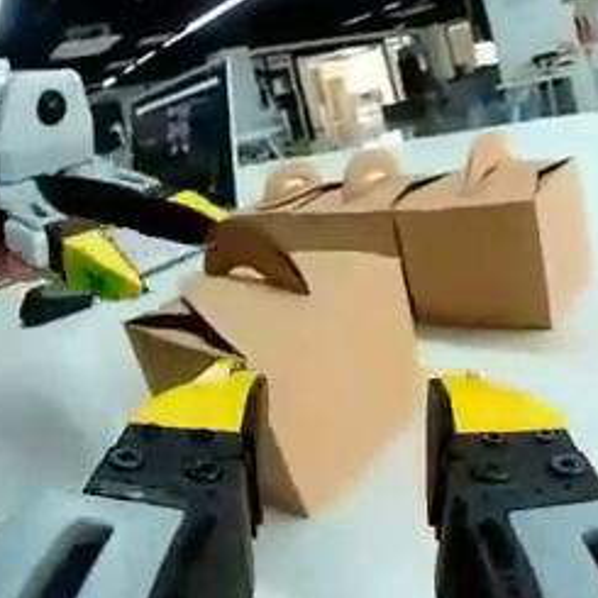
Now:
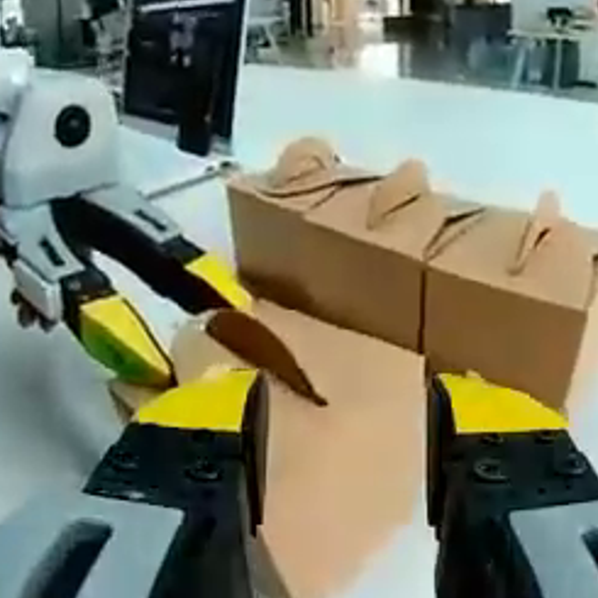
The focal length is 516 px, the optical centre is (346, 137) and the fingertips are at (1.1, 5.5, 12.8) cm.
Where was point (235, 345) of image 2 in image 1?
[225, 259]
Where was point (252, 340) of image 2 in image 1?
[240, 247]
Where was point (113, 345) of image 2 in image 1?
[92, 270]
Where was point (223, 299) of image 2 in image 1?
[208, 217]
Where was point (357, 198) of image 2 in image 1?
[335, 193]
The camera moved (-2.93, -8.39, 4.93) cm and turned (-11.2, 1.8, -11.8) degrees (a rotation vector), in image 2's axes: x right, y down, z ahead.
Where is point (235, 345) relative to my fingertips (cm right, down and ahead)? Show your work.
In image 1: (225, 259)
Lens distortion: large, but it mostly cancels out here
With the camera's turn undone = (225, 259) rotated by (11.2, -1.8, 11.8) degrees = (199, 129)
Disparity in y = 129 − 345 = -216 px
Pixels from centre = 129 − 137 = -8 px
Depth = (focal length × move down − pixels from centre × move ahead) / disparity = (516 × (-8.39) − (-8) × 4.93) / (-216) = (-4329.24 − (-39.44)) / (-216) = -4289.8 / (-216) = 19.9 cm
Right of the camera ≈ -4.6 cm
Down from the camera ≈ 8.6 cm
From the fingertips = (right, down, depth) − fingertips = (-4.6, 8.6, 19.9) − (1.1, 5.5, 12.8) = (-5.7, 3.1, 7.1) cm
Between the fingers? no
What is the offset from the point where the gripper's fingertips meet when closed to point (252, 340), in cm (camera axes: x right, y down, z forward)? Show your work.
In image 1: (240, 247)
Lens distortion: large, but it mostly cancels out here
With the camera's turn undone = (240, 247) rotated by (11.2, -1.8, 11.8) degrees = (215, 120)
Disparity in y = 120 − 340 = -220 px
Pixels from centre = 120 − 137 = -17 px
Depth = (focal length × move down − pixels from centre × move ahead) / disparity = (516 × (-8.39) − (-17) × 4.93) / (-220) = (-4329.24 − (-83.81)) / (-220) = -4245.43 / (-220) = 19.3 cm
Right of the camera ≈ -3.7 cm
Down from the camera ≈ 8.1 cm
From the fingertips = (right, down, depth) − fingertips = (-3.7, 8.1, 19.3) − (1.1, 5.5, 12.8) = (-4.8, 2.6, 6.5) cm
Between the fingers? no
